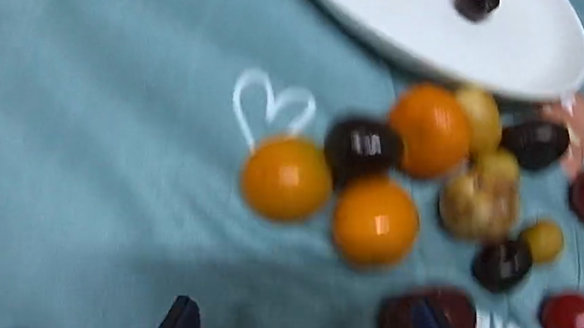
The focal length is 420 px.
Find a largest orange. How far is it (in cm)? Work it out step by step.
Location: (430, 120)
Endpoints: (417, 84), (444, 173)
Apparent span = √((444 - 417)² + (173 - 84)²) = 93 px
Physical span ≈ 4.4 cm
Distance = focal length · physical span / apparent span = 420 · 4.4 / 93 = 19.9 cm
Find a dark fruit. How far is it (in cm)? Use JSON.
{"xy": [539, 142], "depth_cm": 20.4}
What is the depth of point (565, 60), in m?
0.27
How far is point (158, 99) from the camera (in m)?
0.20
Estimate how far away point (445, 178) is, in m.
0.21
